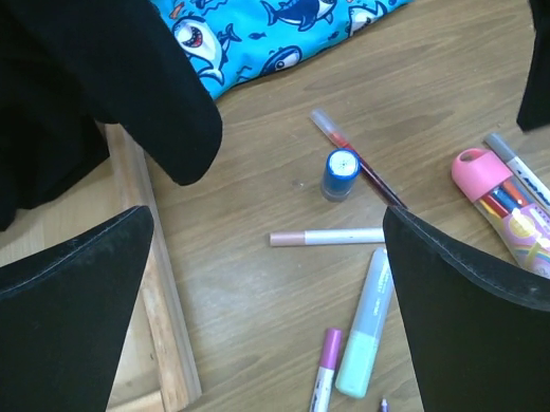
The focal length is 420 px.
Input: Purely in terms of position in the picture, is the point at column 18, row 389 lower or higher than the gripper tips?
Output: lower
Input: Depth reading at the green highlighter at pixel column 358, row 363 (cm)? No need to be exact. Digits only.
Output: 32
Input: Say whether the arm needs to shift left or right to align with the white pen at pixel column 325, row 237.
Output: right
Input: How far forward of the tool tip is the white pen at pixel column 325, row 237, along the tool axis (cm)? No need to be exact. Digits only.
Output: 10
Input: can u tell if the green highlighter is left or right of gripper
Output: right
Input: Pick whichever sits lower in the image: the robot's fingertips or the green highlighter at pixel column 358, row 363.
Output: the green highlighter at pixel column 358, row 363
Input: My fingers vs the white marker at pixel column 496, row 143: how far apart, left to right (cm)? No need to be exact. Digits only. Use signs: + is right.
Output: +21
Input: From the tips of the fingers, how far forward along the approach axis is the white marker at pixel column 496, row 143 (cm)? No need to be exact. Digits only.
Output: 19
